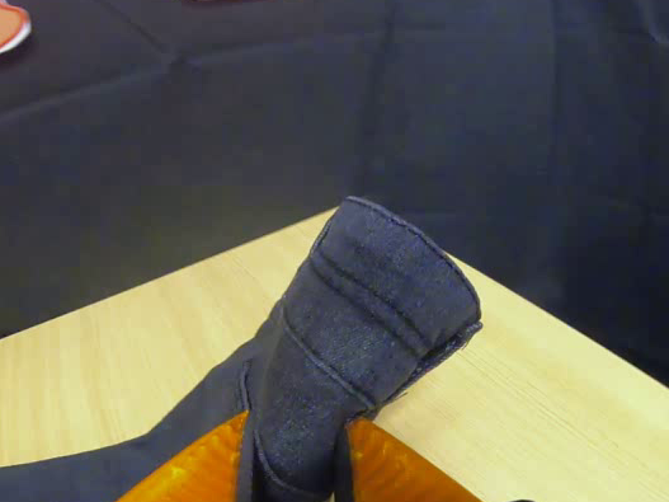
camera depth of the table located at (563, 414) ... 310mm.
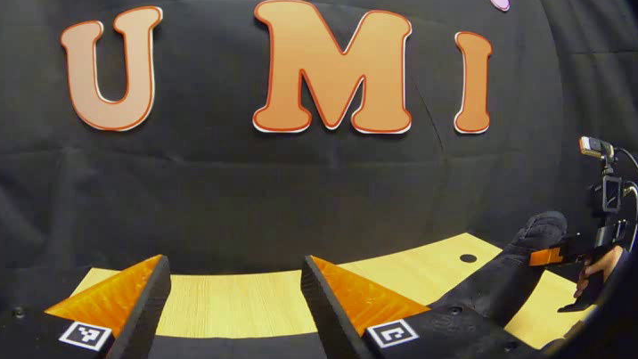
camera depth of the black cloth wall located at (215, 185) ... 604mm.
